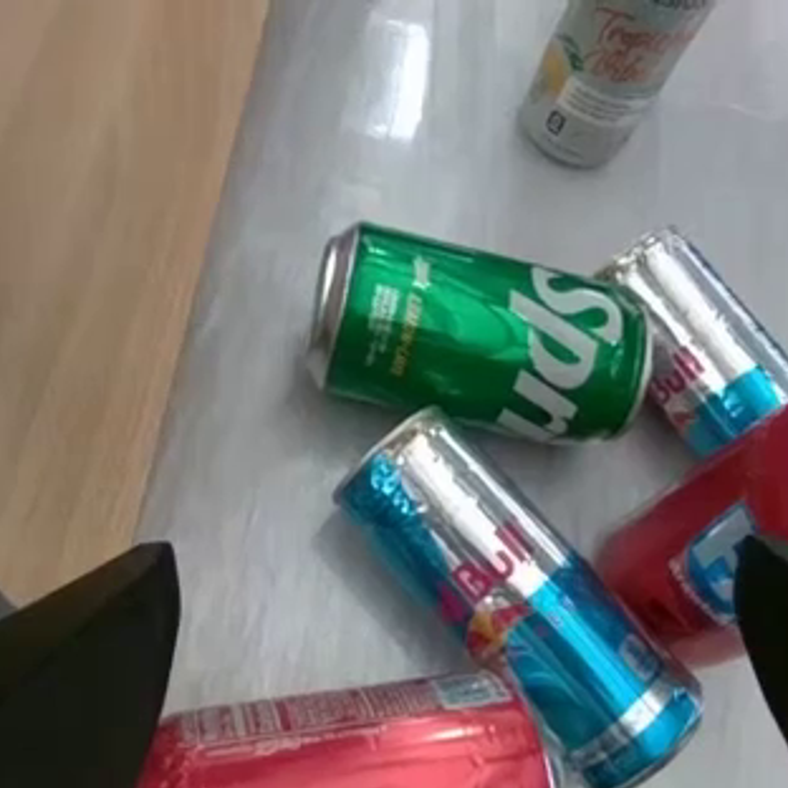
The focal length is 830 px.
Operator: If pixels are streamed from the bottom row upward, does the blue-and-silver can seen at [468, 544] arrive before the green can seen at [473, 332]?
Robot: Yes.
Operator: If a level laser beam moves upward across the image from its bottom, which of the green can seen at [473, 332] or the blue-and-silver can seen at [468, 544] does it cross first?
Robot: The blue-and-silver can.
